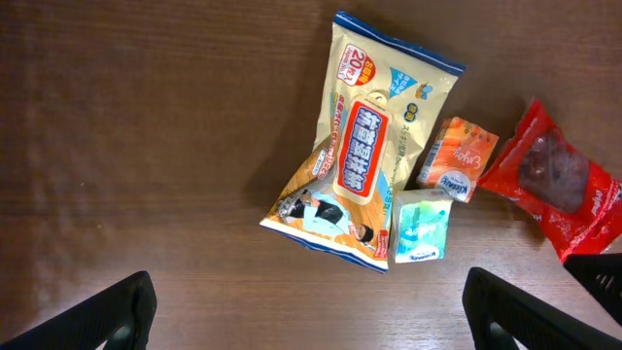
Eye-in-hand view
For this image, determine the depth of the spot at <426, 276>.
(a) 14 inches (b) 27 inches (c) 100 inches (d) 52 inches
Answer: a
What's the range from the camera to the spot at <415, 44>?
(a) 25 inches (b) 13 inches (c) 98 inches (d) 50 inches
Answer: b
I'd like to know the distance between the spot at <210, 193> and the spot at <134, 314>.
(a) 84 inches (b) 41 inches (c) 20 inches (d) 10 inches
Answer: d
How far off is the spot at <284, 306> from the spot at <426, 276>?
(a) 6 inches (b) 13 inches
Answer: a
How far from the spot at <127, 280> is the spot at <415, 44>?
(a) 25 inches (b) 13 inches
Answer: b
